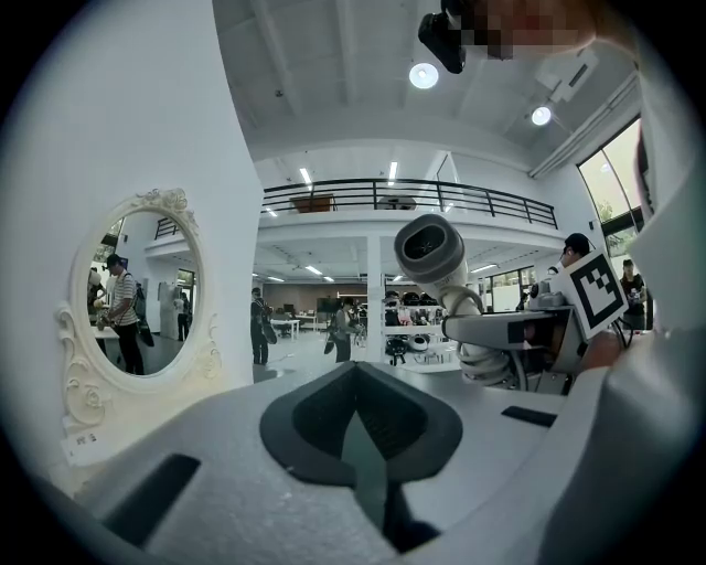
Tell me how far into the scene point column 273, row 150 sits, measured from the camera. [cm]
339.7 centimeters.

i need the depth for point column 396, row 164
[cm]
459.5 centimeters.

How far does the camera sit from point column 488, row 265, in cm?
450.4 centimeters.

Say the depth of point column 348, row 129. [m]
3.147 meters.

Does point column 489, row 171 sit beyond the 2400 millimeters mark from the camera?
Yes.

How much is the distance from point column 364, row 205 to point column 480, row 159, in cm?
376.9 centimeters.

